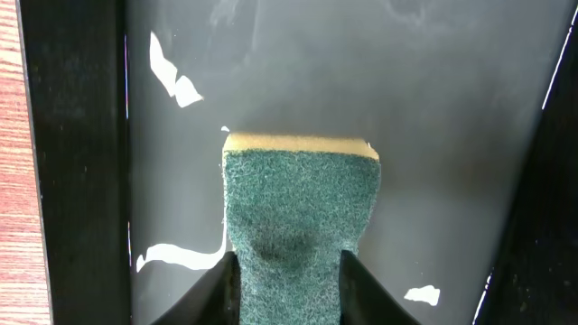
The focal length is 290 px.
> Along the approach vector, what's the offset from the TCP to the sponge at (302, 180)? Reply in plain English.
The sponge at (302, 180) lies ahead of the gripper tips, along the gripper axis, by 0.6 in.
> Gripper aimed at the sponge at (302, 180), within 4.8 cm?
Yes
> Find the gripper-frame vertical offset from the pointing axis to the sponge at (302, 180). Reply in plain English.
The up/down offset of the sponge at (302, 180) from the tool axis, in the gripper's own frame, is 1.0 in up.
